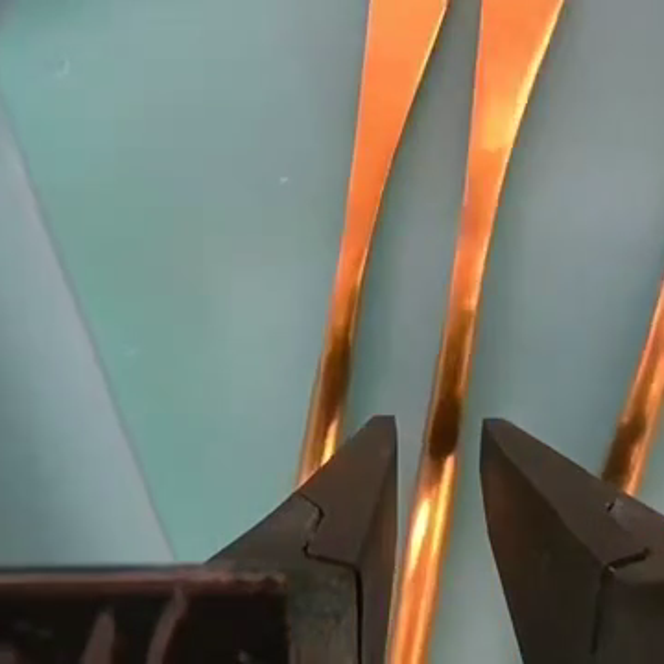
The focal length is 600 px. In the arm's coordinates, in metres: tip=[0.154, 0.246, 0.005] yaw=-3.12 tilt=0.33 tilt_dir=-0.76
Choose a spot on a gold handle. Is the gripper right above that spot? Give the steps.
Gold handle: pixel (439, 452)
Spot straight below the gripper: (447, 429)
Offset right in the image ~ -0.002 m
Offset up in the image ~ -0.005 m
Image right, in the arm's axes = (cos(yaw), sin(yaw)) = (cos(-3.12), sin(-3.12)) = (-1.000, -0.022)
Image up, in the arm's axes = (-sin(yaw), cos(yaw)) = (0.022, -1.000)
Move = offset right * image right + offset up * image up = -0.002 * (-1.000, -0.022) + (-0.005) * (0.022, -1.000) = (0.002, 0.005) m
Target = tip + move = (0.154, 0.246) + (0.002, 0.005) = (0.156, 0.251) m
Length of the move = sqrt(0.002**2 + 0.005**2) = 0.005 m
Lined up (within 0.02 m)? 0.005 < 0.02, so yes
